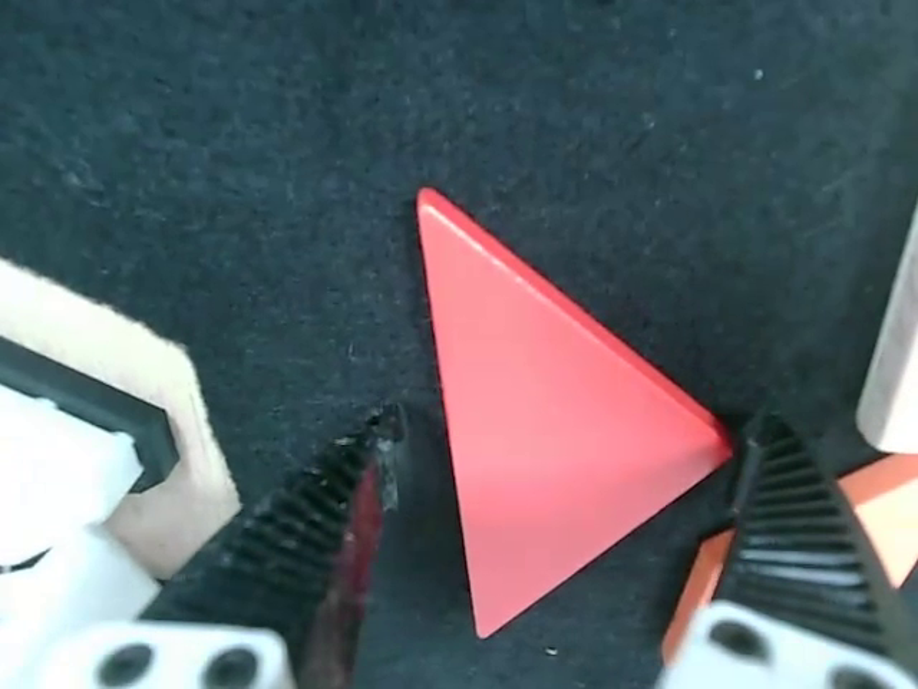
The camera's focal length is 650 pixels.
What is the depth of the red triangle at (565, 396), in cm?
11.5
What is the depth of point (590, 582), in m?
0.141
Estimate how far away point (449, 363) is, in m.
0.112
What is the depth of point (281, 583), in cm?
8.6
